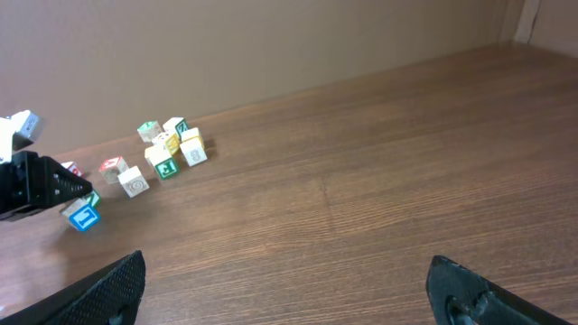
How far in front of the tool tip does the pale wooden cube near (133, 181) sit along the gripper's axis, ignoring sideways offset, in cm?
Approx. 30.0 centimeters

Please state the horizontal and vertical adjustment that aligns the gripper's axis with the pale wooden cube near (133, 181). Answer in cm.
Left: 22.4 centimeters, down: 13.1 centimeters

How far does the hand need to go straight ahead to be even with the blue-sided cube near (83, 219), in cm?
Approx. 24.7 centimeters

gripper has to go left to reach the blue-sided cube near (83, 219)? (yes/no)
Yes

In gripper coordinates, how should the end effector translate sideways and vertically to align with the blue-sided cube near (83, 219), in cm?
Left: 27.2 centimeters, down: 16.0 centimeters

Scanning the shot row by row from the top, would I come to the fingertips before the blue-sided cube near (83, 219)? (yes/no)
No

